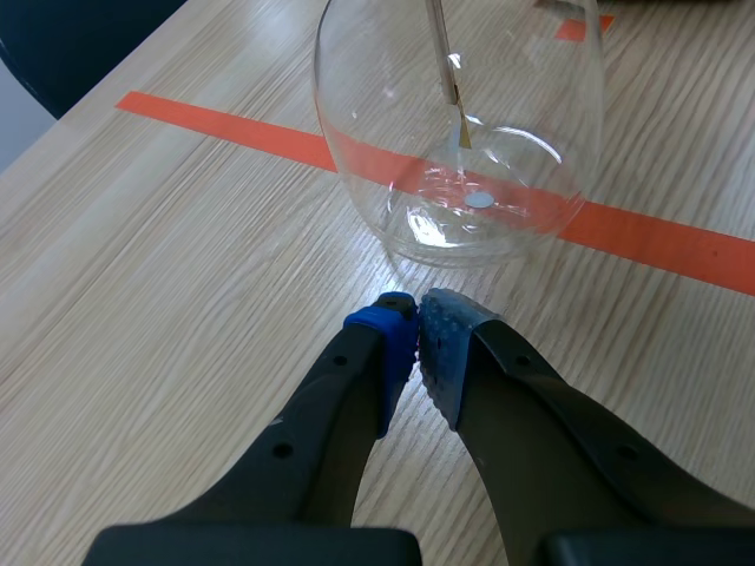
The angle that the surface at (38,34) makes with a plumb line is 37°.
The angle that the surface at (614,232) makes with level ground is 1°.
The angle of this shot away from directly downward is 38°.
